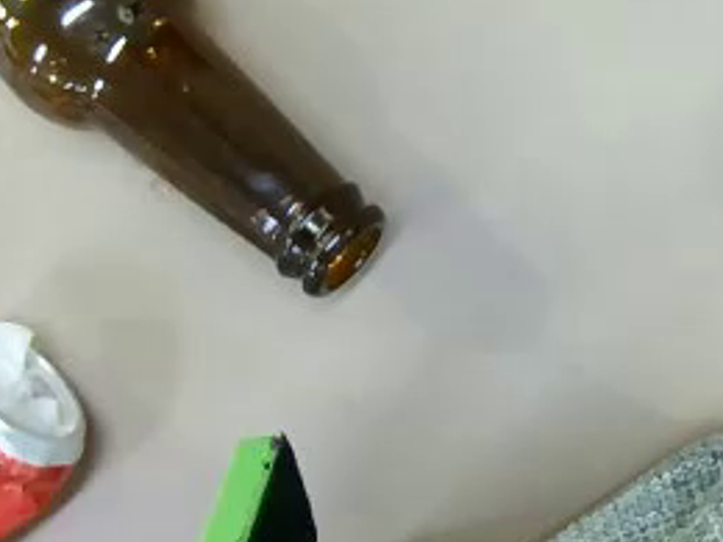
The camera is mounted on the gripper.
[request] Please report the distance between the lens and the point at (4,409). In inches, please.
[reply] 9.7
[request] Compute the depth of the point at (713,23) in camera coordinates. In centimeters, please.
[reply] 22.4
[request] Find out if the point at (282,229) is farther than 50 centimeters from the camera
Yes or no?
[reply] no
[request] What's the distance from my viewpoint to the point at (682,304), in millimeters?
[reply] 226
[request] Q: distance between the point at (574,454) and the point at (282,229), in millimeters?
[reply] 87
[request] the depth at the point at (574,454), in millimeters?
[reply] 234
